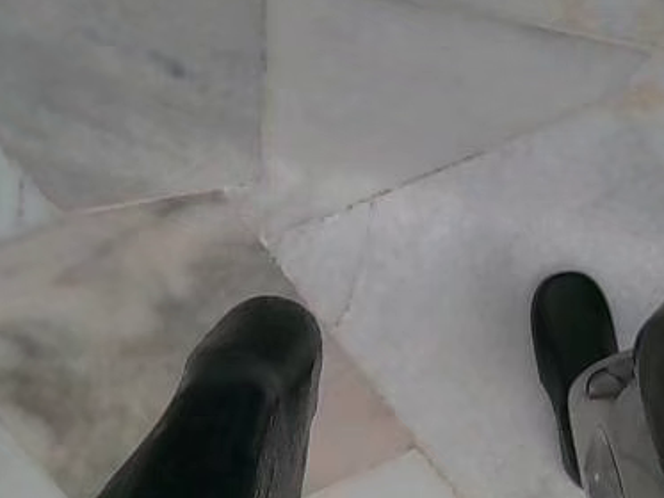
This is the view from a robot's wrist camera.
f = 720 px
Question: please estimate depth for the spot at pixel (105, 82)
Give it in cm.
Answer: ~69.3 cm

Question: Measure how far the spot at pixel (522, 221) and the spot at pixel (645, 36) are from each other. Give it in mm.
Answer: ~185 mm

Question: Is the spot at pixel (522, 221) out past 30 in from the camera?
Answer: No

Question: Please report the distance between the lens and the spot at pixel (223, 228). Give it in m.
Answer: ~0.671 m

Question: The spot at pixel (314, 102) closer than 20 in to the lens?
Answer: No

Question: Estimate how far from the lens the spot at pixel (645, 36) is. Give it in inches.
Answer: ~23.4 in

